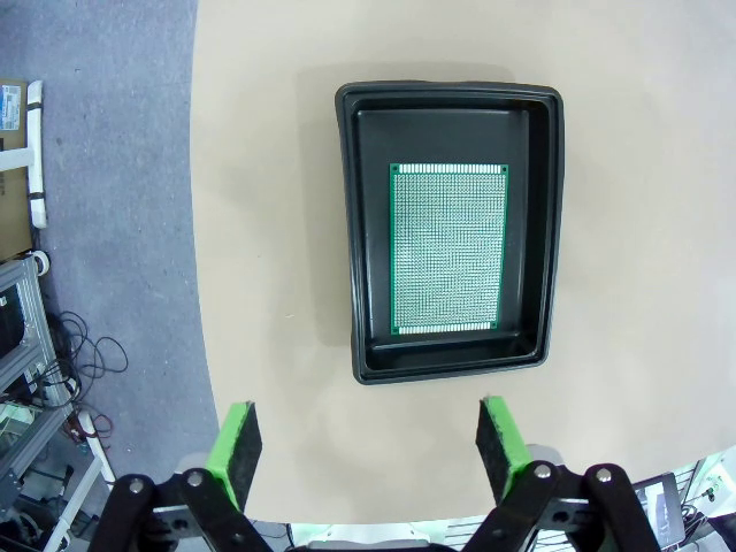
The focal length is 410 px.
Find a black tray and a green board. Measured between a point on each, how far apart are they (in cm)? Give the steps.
Black tray: at (409, 121), depth ≈ 24.4 cm
Green board: at (449, 207), depth ≈ 26.5 cm
Gap in the image plane ≈ 5.8 cm
Depth gap = 26.5 - 24.4 = 2.1 cm
Straight-line distance = √(gap in the image plane² + depth gap²) = √(5.8² + 2.1²) = 6.2 cm
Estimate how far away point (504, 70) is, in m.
0.237
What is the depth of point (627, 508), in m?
0.076
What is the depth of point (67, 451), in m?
1.429
